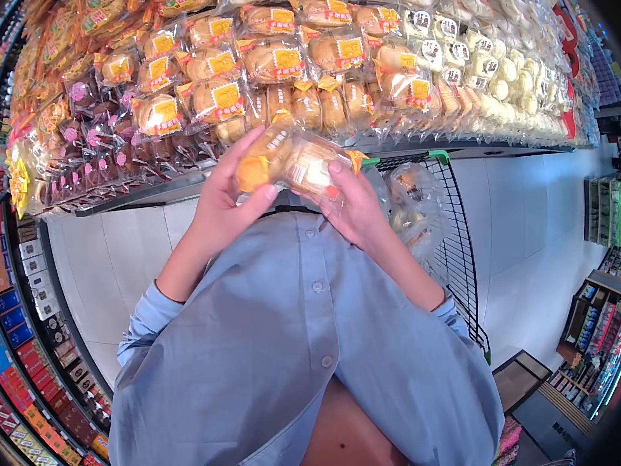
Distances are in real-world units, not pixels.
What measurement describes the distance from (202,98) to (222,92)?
0.034 meters

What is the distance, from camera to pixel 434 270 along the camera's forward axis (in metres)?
0.893

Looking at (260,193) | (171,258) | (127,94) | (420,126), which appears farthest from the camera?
(420,126)

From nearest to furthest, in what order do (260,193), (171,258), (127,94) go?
(260,193)
(171,258)
(127,94)

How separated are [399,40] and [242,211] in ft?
1.517

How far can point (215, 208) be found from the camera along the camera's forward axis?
0.249 metres

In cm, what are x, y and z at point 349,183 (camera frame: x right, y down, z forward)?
(4.8, -5.9, 28.1)

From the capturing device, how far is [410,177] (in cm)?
82.7

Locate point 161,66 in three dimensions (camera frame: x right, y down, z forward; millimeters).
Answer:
(-233, -267, 255)

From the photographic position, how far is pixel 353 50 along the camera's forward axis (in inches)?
11.35

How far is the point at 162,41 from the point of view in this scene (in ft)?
0.809

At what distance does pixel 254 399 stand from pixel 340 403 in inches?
2.77

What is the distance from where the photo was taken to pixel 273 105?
36.0 centimetres

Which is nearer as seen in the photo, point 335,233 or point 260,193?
point 260,193

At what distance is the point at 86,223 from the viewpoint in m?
1.125

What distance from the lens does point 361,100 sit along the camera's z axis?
1.197 feet

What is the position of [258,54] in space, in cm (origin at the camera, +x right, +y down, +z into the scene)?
(-7.4, -27.2, 28.3)

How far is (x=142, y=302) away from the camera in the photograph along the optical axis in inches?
10.86

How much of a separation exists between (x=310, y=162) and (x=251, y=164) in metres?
0.090

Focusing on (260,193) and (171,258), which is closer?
(260,193)

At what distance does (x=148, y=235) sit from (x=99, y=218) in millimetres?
413

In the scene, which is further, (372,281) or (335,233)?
(335,233)

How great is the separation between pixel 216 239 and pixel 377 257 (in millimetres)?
225
